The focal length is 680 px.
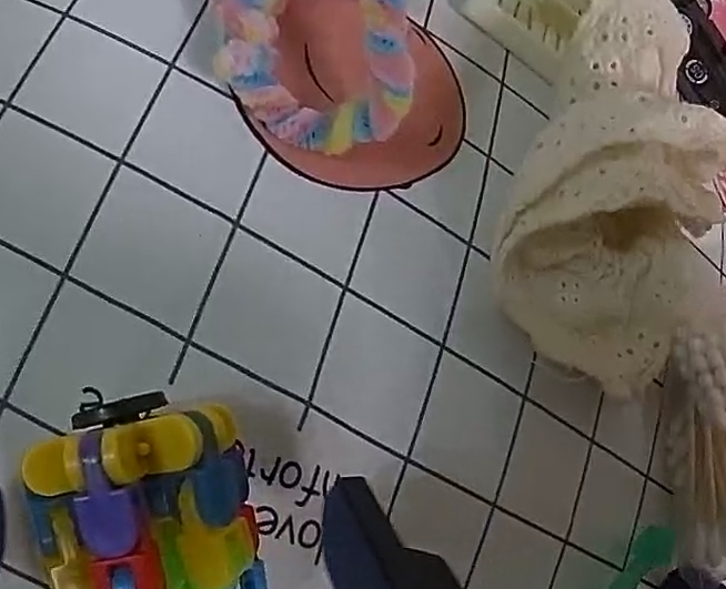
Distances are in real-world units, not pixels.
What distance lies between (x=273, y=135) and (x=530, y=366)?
0.097m

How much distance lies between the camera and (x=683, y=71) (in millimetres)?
272

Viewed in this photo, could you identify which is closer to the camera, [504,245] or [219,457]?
[219,457]

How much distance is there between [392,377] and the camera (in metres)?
0.173

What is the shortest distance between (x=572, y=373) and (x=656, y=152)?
0.229 feet

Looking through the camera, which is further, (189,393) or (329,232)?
(329,232)

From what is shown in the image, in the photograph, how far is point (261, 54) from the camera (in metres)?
0.173

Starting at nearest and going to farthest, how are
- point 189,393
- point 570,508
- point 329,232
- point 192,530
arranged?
point 192,530 → point 189,393 → point 329,232 → point 570,508

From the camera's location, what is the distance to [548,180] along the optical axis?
0.183 m

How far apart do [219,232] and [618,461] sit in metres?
0.145

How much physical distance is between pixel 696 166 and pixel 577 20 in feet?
0.217

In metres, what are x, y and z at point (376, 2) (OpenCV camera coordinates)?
(0.007, -0.074, 0.166)

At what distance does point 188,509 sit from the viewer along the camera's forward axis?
0.376ft

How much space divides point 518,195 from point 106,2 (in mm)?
123

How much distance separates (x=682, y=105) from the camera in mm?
186

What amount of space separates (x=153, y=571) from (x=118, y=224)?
79 mm

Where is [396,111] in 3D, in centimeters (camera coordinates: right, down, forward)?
(1.0, -4.7, 17.4)

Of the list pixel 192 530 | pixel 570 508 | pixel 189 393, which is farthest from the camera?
pixel 570 508

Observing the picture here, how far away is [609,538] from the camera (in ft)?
0.657

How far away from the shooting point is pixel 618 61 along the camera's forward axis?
195mm

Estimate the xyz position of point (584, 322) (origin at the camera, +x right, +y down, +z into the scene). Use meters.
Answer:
(0.068, 0.008, 0.199)

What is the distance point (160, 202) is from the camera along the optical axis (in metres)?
0.154
